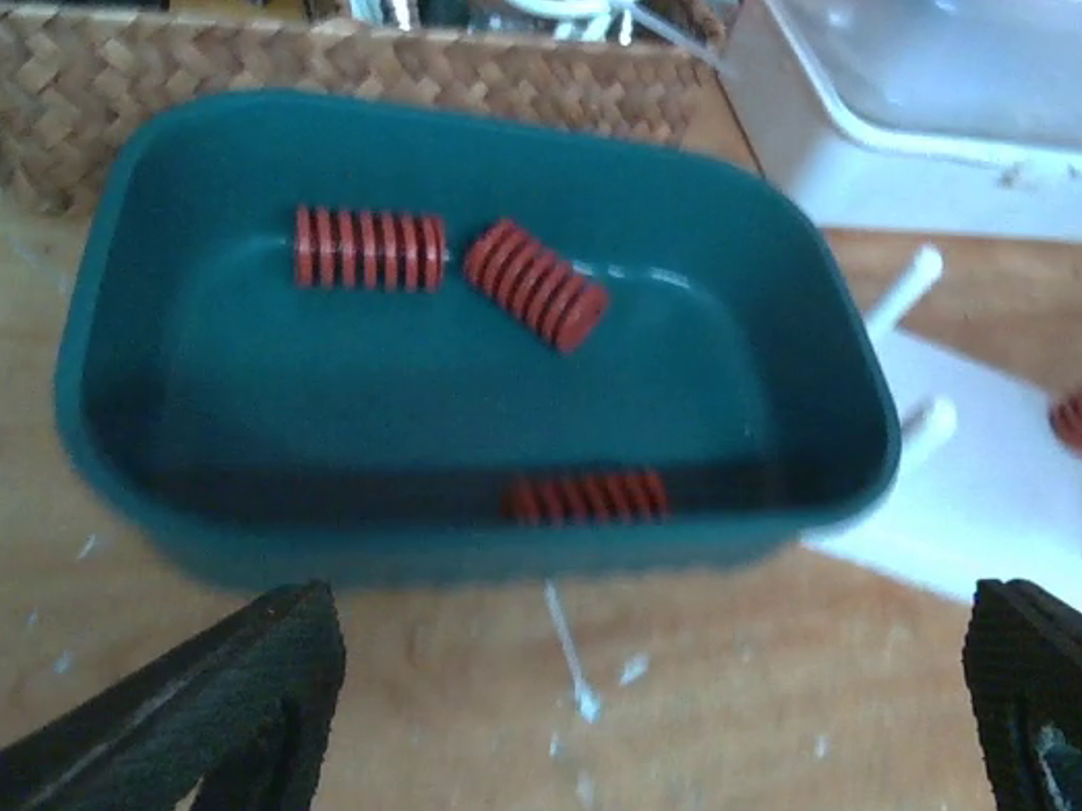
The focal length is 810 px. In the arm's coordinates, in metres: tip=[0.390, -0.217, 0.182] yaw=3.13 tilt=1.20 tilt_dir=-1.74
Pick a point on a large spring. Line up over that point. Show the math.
Large spring: pixel (534, 284)
Spot straight below the gripper: below the image
Offset right in the image ≈ 0.002 m
Offset up in the image ≈ 0.181 m
Image right, in the arm's axes = (cos(yaw), sin(yaw)) = (cos(3.13), sin(3.13)) = (-1.000, 0.012)
Image up, in the arm's axes = (-sin(yaw), cos(yaw)) = (-0.012, -1.000)
Move = offset right · image right + offset up · image up = 0.002 · (-1.000, 0.012) + 0.181 · (-0.012, -1.000) = (-0.004, -0.181) m
New position = tip + move = (0.390, -0.217) + (-0.004, -0.181) = (0.386, -0.398) m
Length of the move = √((-0.004)² + (-0.181)²) = 0.181 m
Lined up already (within 0.02 m)? 0.181 ≥ 0.02, so no
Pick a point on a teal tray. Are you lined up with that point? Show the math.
Teal tray: pixel (468, 141)
Spot straight below the gripper: below the image
Offset right in the image ≈ -0.034 m
Offset up in the image ≈ 0.211 m
Image right, in the arm's axes = (cos(yaw), sin(yaw)) = (cos(3.13), sin(3.13)) = (-1.000, 0.012)
Image up, in the arm's axes = (-sin(yaw), cos(yaw)) = (-0.012, -1.000)
Move = offset right · image right + offset up · image up = -0.034 · (-1.000, 0.012) + 0.211 · (-0.012, -1.000) = (0.031, -0.211) m
New position = tip + move = (0.390, -0.217) + (0.031, -0.211) = (0.421, -0.428) m
Length of the move = √(0.031² + (-0.211)²) = 0.213 m
Lined up (within 0.02 m)? 0.213 ≥ 0.02, so no
